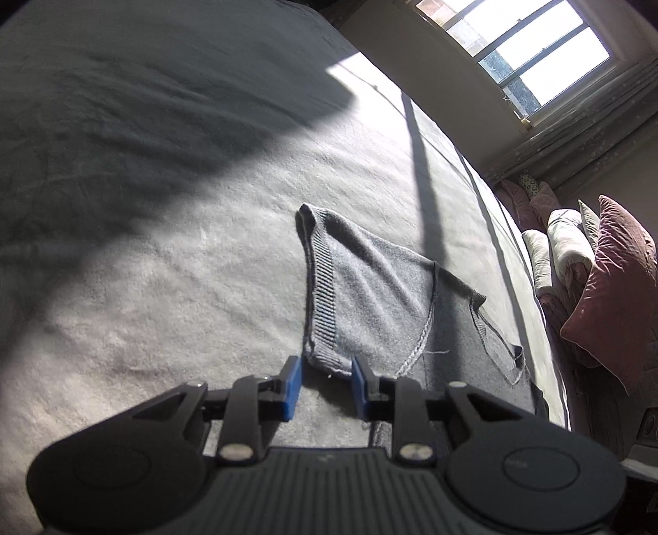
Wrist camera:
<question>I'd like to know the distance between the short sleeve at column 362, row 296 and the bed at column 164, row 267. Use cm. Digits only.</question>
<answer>14.7</answer>
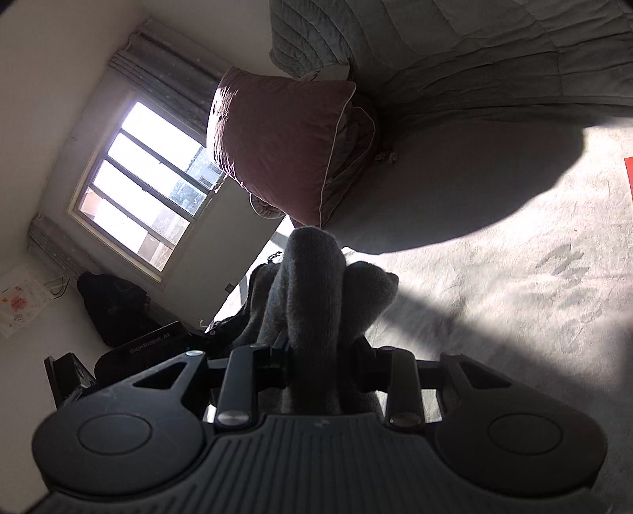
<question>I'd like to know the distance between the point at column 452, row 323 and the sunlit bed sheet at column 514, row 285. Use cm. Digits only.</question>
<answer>8.3</answer>
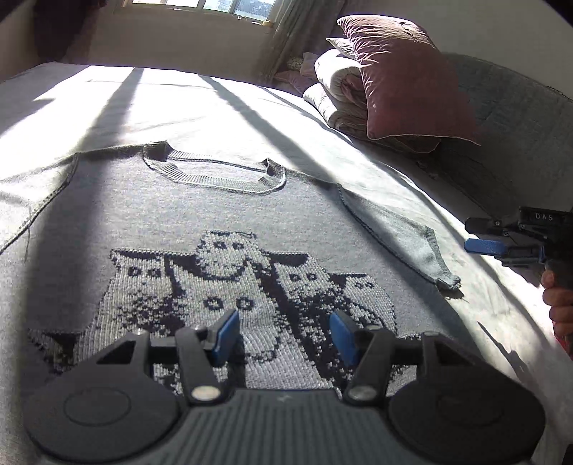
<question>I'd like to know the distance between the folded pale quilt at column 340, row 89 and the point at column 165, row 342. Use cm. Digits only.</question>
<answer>94.6</answer>
